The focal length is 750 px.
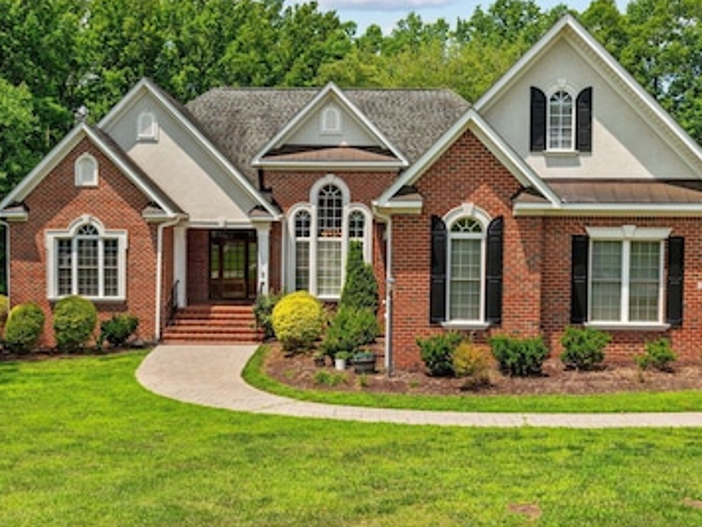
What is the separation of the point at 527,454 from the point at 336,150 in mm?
15743

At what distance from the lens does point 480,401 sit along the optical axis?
14107mm

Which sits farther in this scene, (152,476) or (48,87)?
(48,87)

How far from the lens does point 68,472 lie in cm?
952

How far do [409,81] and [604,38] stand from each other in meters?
12.9

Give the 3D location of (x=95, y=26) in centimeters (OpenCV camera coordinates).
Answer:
(-1342, -1245, 3925)

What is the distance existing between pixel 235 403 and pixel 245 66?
103 feet

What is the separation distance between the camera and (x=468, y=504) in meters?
7.85

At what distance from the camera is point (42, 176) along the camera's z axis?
899 inches

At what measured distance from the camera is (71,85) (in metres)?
38.3

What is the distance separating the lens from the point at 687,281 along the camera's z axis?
17.6 metres

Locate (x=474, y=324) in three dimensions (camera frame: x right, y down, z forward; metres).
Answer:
(2.81, 1.39, 17.17)

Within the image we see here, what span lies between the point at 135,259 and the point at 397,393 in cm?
1127

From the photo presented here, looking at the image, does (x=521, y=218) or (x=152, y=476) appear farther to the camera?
(x=521, y=218)

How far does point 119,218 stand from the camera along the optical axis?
22.8m

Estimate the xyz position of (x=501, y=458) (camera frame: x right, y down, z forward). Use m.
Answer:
(1.98, 2.55, 9.90)

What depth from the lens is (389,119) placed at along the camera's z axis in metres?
27.4

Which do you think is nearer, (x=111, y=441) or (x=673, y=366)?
(x=111, y=441)

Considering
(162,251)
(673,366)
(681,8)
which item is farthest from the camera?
(681,8)

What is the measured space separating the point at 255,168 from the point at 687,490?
1928cm

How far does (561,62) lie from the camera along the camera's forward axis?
60.1ft

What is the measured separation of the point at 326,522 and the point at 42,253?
60.3 feet

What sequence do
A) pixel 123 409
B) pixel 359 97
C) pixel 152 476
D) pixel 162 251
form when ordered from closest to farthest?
pixel 152 476
pixel 123 409
pixel 162 251
pixel 359 97
